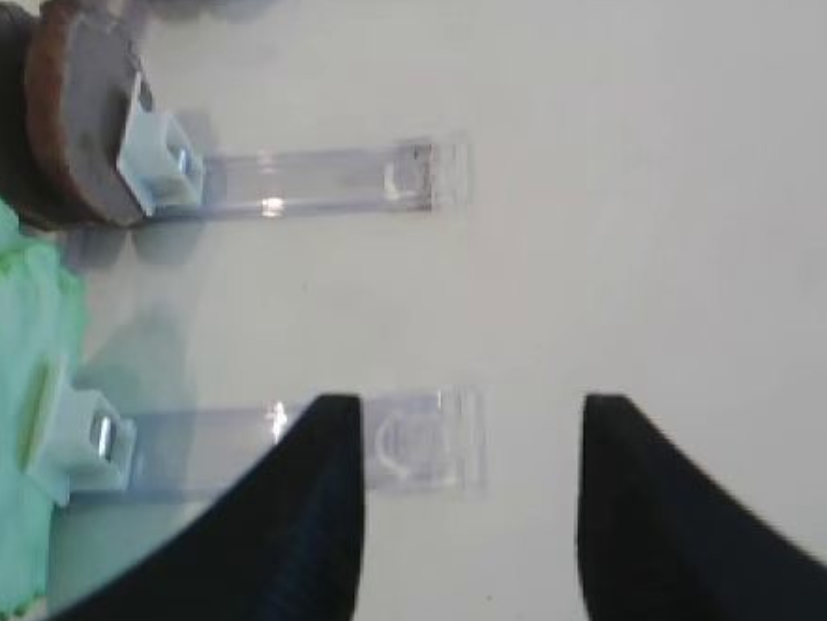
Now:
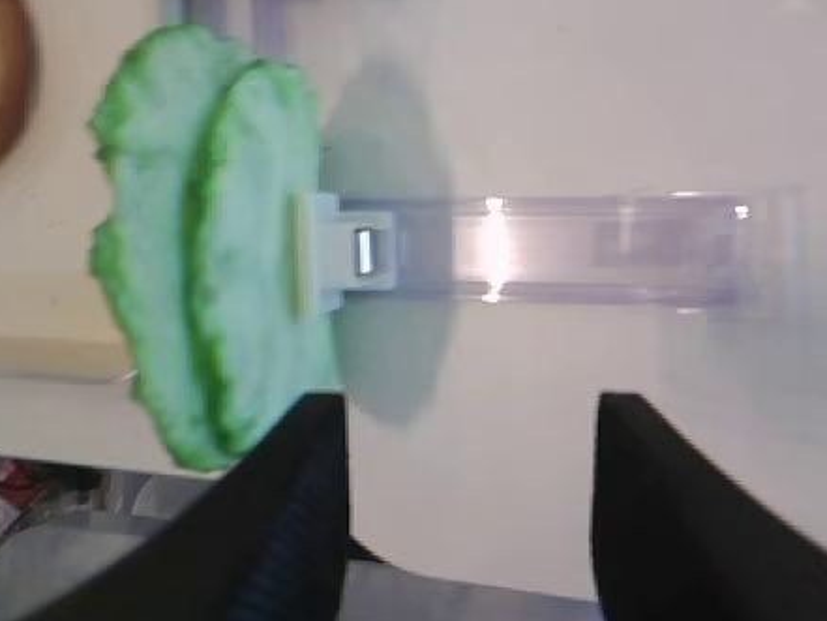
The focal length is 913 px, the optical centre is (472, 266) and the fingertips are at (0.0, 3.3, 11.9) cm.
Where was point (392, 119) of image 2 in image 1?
[152, 355]
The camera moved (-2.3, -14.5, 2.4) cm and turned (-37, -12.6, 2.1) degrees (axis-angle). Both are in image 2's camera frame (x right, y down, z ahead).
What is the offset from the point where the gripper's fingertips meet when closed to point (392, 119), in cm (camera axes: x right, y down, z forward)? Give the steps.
Same point in image 1: (152, 355)
Lens distortion: small
Corrected for the turn = (152, 355) rotated by (37, 12.6, -2.1) degrees = (331, -271)
Shift in y = -271 - 119 = -390 px
Pixels from centre = -271 - 266 = -537 px
Depth = (focal length · move down - pixels from centre · move ahead) / shift = (913 · (-14.5) - (-537) · 2.4) / (-390) = (-13238.5 - (-1288.8)) / (-390) = -11949.7 / (-390) = 30.6 cm
Right of the camera = (x - centre x) · depth / focal length = (392 - 472) · 30.6 / 913 = -2.7 cm
Down from the camera = (y - centre y) · depth / focal length = (119 - 266) · 30.6 / 913 = -4.9 cm
From the fingertips = (right, down, depth) - fingertips = (-2.7, -4.9, 30.6) - (0.0, 3.3, 11.9) = (-2.7, -8.2, 18.7) cm
Between the fingers? no
